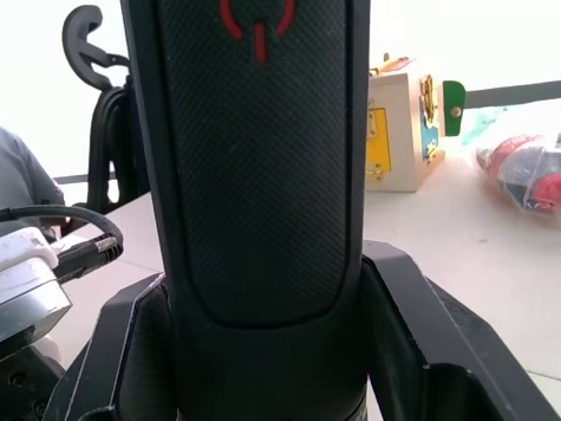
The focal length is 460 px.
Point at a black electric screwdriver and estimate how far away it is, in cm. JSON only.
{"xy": [250, 69], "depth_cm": 5.9}
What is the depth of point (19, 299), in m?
0.128
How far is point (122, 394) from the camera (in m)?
0.062
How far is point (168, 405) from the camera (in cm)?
8.2
